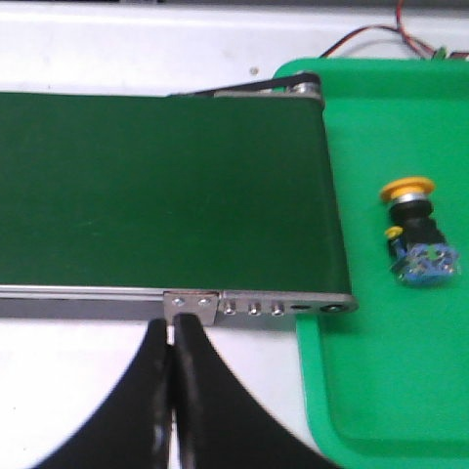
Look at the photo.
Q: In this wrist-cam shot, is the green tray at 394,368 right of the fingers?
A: yes
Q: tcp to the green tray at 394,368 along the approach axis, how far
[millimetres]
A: 175 millimetres
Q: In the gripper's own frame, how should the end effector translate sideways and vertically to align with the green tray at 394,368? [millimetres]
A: 148 millimetres right / 136 millimetres down
